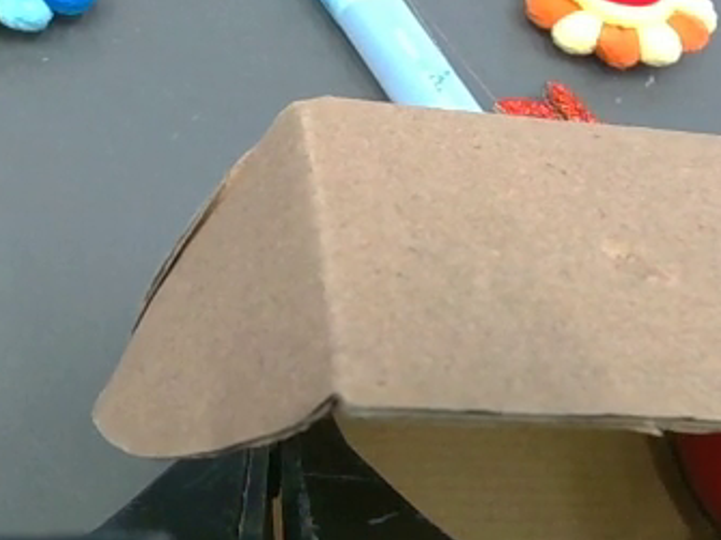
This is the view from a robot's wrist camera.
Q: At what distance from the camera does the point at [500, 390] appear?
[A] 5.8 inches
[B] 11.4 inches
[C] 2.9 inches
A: [C]
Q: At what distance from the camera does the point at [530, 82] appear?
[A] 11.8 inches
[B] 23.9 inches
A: [A]
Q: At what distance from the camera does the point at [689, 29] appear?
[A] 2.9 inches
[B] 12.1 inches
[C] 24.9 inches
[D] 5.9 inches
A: [B]
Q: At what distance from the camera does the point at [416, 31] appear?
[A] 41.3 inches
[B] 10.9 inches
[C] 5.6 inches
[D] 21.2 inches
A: [B]
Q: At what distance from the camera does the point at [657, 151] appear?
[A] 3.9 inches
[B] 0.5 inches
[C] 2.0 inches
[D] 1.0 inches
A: [A]
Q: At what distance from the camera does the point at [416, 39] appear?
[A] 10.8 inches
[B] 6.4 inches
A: [A]
